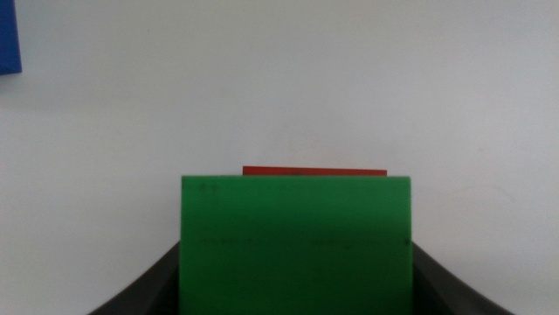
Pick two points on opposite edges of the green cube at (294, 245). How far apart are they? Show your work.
Actual span ≈ 4.9 cm
Edges: (180, 245), (411, 245)
Apparent span = 411 - 180 = 231 px
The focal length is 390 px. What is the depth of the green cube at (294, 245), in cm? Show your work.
Depth = focal length × actual span / apparent span = 390 × 4.9 / 231 = 8.3 cm
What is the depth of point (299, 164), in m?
0.173
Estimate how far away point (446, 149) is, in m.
0.174
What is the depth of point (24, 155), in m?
0.173
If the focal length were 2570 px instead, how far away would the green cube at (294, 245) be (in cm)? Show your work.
Depth = focal length × actual span / apparent span = 2570 × 4.9 / 231 = 54.5 cm
